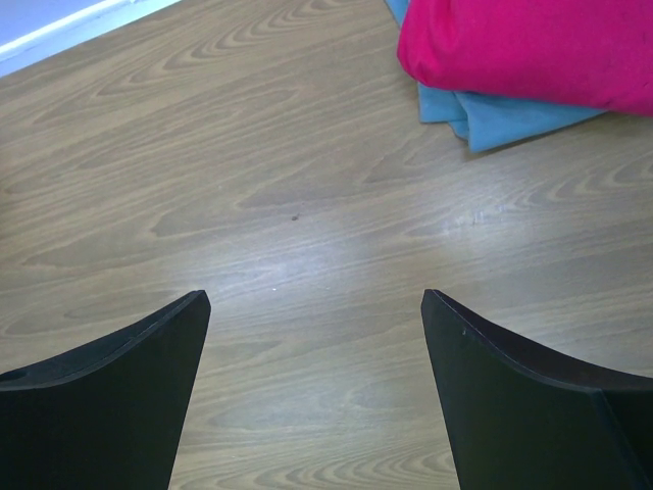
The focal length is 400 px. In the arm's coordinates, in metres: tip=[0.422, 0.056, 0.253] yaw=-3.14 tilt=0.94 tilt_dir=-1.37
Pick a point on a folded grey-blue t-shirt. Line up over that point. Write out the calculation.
Folded grey-blue t-shirt: at (500, 112)
Where the gripper would land: (387, 278)
Gap right in the picture ≈ 0.096 m
Gap up in the picture ≈ 0.133 m
Picture right, in the arm's axes = (cos(yaw), sin(yaw)) = (cos(-3.14), sin(-3.14)) = (-1.000, -0.002)
Picture up, in the arm's axes = (-sin(yaw), cos(yaw)) = (0.002, -1.000)
Move = gap right × picture right + gap up × picture up = 0.096 × (-1.000, -0.002) + 0.133 × (0.002, -1.000) = (-0.096, -0.133) m
Target = tip + move = (0.422, 0.056) + (-0.096, -0.133) = (0.326, -0.077) m
Length of the move = √((-0.096)² + (-0.133)²) = 0.164 m
Lined up already (within 0.02 m)? 0.164 ≥ 0.02, so no
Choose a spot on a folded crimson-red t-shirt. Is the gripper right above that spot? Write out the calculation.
Folded crimson-red t-shirt: at (531, 46)
Where the gripper would land: (387, 278)
Gap right in the picture ≈ 0.109 m
Gap up in the picture ≈ 0.159 m
Picture right, in the arm's axes = (cos(yaw), sin(yaw)) = (cos(-3.14), sin(-3.14)) = (-1.000, -0.002)
Picture up, in the arm's axes = (-sin(yaw), cos(yaw)) = (0.002, -1.000)
Move = gap right × picture right + gap up × picture up = 0.109 × (-1.000, -0.002) + 0.159 × (0.002, -1.000) = (-0.109, -0.159) m
Target = tip + move = (0.422, 0.056) + (-0.109, -0.159) = (0.313, -0.103) m
Length of the move = √((-0.109)² + (-0.159)²) = 0.193 m
Lined up (within 0.02 m)? 0.193 ≥ 0.02, so no
